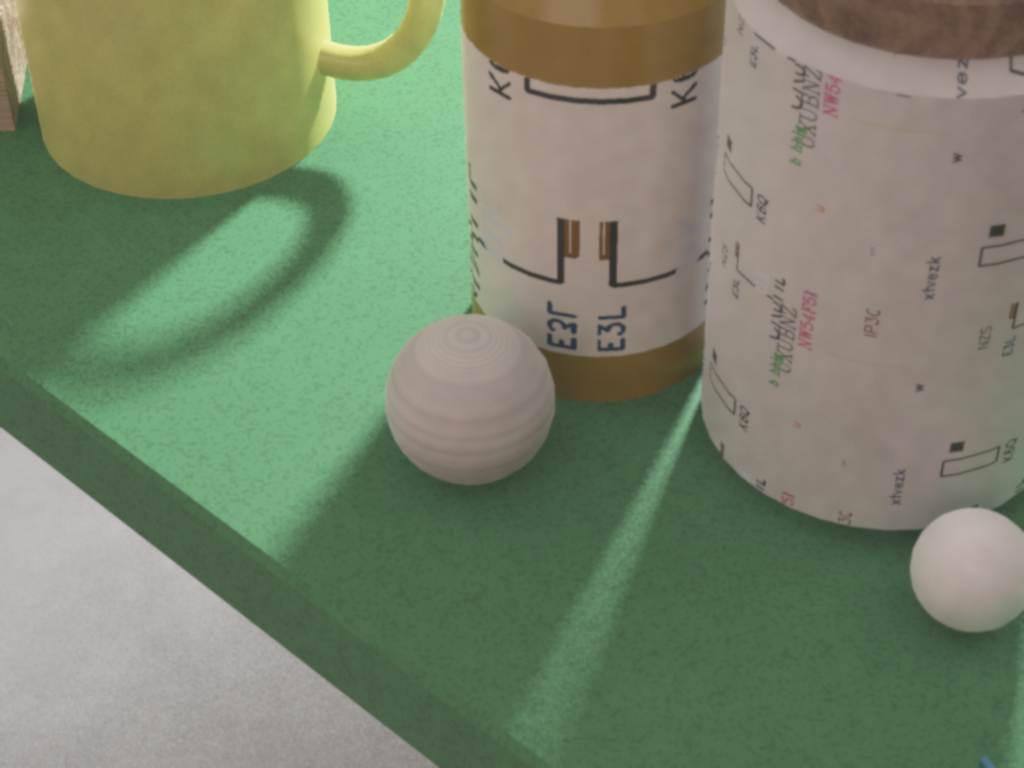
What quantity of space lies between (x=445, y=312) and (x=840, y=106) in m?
0.163

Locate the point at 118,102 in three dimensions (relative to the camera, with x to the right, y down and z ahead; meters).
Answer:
(-0.107, -0.076, 0.534)

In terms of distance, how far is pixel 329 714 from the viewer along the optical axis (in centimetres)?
155.6

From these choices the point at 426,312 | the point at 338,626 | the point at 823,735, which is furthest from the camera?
the point at 426,312

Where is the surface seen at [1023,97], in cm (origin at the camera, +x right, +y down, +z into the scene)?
(9.6, -5.4, 36.9)

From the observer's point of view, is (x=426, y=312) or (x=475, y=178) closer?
(x=475, y=178)

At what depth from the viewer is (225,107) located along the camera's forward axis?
21.19 inches

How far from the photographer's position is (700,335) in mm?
489

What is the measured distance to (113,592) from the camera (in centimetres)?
165.7

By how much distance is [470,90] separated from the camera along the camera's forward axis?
451 mm

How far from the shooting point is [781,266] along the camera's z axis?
16.19 inches

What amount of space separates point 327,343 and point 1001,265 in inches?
7.22

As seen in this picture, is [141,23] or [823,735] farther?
[141,23]

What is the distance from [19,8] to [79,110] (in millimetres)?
32

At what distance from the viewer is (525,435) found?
44.7cm

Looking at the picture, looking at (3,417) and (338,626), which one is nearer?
(338,626)

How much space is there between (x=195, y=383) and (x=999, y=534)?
202mm

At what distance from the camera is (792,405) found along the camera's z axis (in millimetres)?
432

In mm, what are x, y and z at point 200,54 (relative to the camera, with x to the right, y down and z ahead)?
(-83, -88, 525)

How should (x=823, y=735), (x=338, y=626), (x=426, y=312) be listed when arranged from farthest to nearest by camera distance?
(x=426, y=312) > (x=338, y=626) > (x=823, y=735)

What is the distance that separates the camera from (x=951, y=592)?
41.5 cm

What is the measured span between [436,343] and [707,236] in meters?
0.072

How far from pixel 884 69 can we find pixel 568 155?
0.090 m
